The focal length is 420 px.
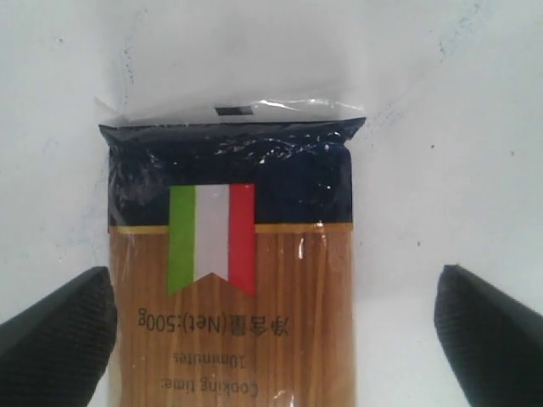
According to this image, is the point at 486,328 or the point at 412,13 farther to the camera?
the point at 412,13

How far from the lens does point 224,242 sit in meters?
0.138

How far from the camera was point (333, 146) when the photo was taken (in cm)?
14.3

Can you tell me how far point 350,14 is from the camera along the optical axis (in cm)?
16.3

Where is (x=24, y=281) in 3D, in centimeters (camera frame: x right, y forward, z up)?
(-10.8, 18.4, -4.3)

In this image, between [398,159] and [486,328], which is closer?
[486,328]

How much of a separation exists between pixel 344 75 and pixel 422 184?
0.051 metres

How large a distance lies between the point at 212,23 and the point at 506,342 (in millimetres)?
152

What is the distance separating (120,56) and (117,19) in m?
0.017

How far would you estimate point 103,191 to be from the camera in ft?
0.591

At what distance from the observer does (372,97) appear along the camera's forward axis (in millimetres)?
159

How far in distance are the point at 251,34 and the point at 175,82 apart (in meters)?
0.038

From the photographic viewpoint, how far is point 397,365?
0.151 metres

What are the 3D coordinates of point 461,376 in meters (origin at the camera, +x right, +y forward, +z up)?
(0.048, 0.106, -0.048)

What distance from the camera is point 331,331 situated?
5.41 inches

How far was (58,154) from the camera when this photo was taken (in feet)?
0.610

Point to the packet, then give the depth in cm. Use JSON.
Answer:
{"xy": [230, 255], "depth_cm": 13.7}

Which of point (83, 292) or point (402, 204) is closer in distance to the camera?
point (83, 292)
